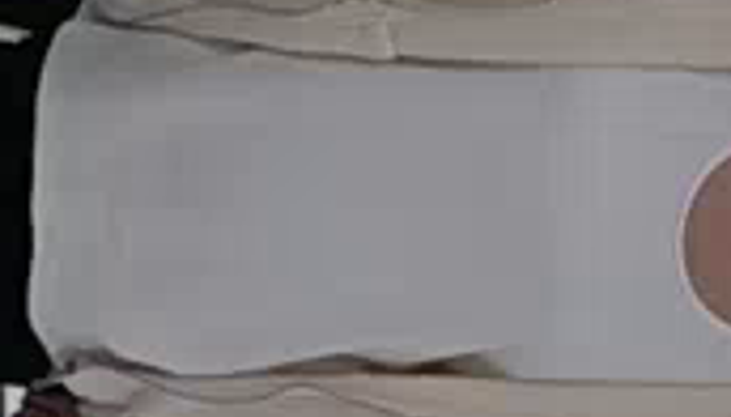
[INFO] point (707, 31) depth value: 26.0 inches
[INFO] Euclidean point (333, 410)–point (223, 151): 8.3 inches
[INFO] point (223, 151) z distance from camera: 26.3 inches
[INFO] point (495, 291) depth from viewpoint: 26.6 inches
[INFO] point (176, 155) depth estimate: 26.4 inches
[INFO] point (380, 112) camera distance: 26.1 inches
[INFO] point (333, 410) camera depth: 27.2 inches
[INFO] point (652, 265) distance from viewpoint: 26.7 inches
